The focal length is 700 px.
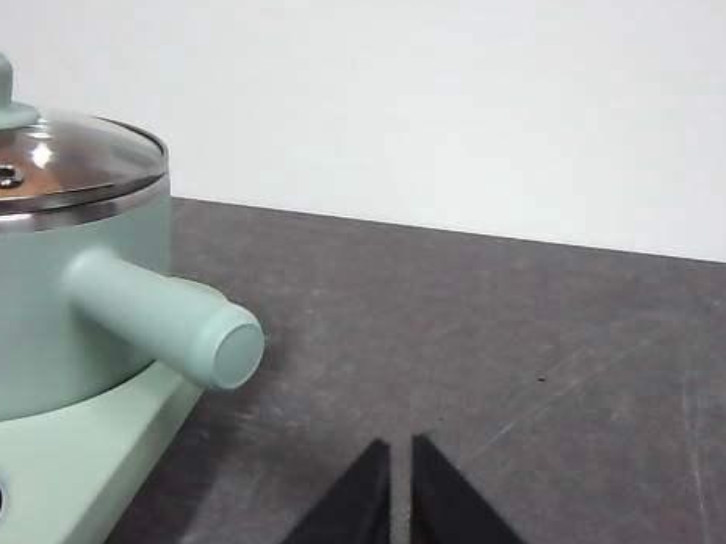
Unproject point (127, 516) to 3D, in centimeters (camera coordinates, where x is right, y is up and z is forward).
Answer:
(-10.6, -11.1, 32.2)

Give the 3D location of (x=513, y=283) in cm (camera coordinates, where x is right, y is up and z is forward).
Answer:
(13.2, -1.0, 61.2)

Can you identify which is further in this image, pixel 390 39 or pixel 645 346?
pixel 390 39

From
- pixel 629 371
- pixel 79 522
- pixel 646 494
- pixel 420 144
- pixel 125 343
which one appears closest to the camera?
pixel 79 522

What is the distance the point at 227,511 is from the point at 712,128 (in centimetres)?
56.2

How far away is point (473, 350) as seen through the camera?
49.1cm

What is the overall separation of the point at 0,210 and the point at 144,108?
0.496m

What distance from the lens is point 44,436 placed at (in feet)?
0.931

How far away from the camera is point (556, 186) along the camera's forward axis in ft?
2.278

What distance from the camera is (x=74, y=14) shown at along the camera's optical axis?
704mm

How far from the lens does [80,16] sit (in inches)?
27.69

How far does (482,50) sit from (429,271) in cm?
21.4

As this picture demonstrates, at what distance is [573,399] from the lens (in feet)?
1.445

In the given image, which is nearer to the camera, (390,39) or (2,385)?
(2,385)

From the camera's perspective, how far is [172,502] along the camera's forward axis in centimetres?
33.2

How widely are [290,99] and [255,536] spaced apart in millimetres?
484

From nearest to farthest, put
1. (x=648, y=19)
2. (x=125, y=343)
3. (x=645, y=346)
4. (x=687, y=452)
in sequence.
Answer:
(x=125, y=343), (x=687, y=452), (x=645, y=346), (x=648, y=19)

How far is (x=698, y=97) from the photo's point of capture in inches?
25.33

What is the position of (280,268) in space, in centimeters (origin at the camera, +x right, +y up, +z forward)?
(-7.0, 0.3, 60.2)

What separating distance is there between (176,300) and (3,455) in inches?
3.63

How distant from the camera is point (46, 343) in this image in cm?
28.7

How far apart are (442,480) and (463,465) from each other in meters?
0.283

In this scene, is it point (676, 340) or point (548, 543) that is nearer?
point (548, 543)
